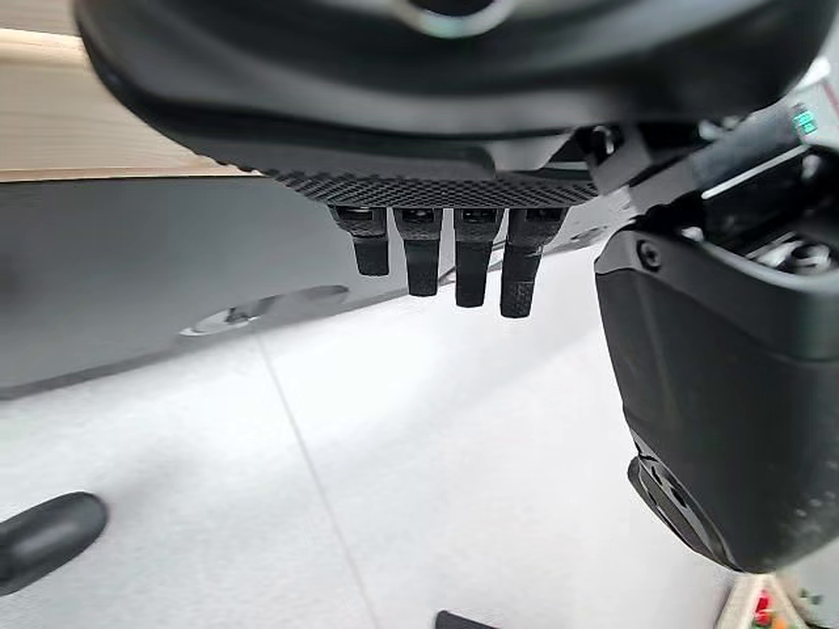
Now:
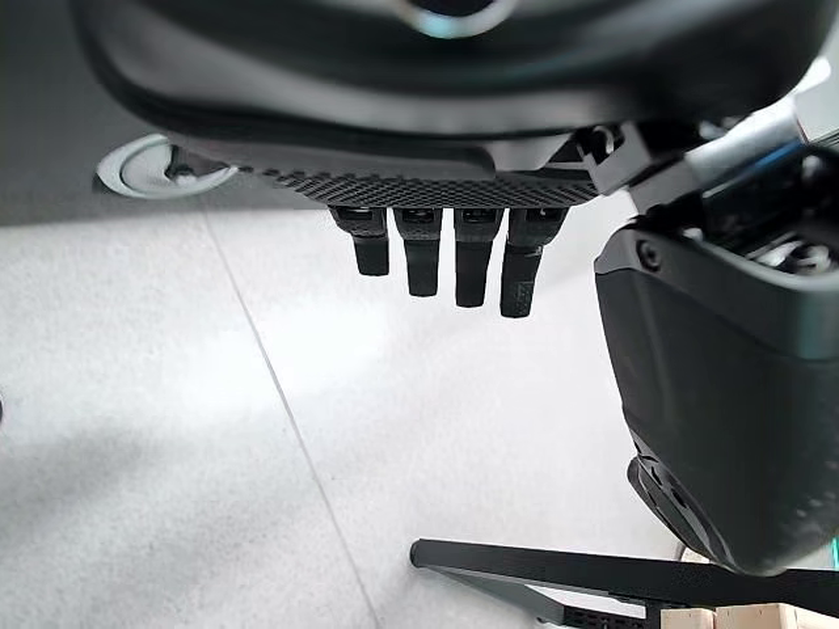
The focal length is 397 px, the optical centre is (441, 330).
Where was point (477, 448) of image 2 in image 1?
[500, 519]
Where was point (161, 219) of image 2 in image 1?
[225, 349]
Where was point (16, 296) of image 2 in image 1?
[122, 432]
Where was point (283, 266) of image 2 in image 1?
[322, 370]
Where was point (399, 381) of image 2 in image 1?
[423, 461]
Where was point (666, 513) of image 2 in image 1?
on the gripper
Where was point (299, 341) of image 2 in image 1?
[334, 436]
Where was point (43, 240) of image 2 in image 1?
[140, 383]
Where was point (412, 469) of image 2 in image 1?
[434, 545]
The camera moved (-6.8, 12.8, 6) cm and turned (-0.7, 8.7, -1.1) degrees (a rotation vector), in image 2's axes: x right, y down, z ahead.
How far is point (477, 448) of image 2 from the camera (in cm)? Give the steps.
Match in image 1: (500, 519)
Lens distortion: small
Corrected for the turn = (500, 519) rotated by (0.7, -8.7, 1.1) degrees = (436, 512)
Disparity in y = 512 − 448 = 64 px
Pixels from centre = 512 − 330 = 182 px
Depth = (focal length × move down − pixels from centre × move ahead) ÷ disparity = (397 × 12.8 − 182 × 6) ÷ 64 = (5081.6 − 1092) ÷ 64 = 3989.6 ÷ 64 = 62.3 cm
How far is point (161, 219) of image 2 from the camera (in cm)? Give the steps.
Match in image 1: (225, 349)
Lens distortion: small
Corrected for the turn = (225, 349) rotated by (0.7, -8.7, 1.1) degrees = (139, 341)
Disparity in y = 341 − 219 = 122 px
Pixels from centre = 341 − 330 = 11 px
Depth = (focal length × move down − pixels from centre × move ahead) ÷ disparity = (397 × 12.8 − 11 × 6) ÷ 122 = (5081.6 − 66) ÷ 122 = 5015.6 ÷ 122 = 41.1 cm
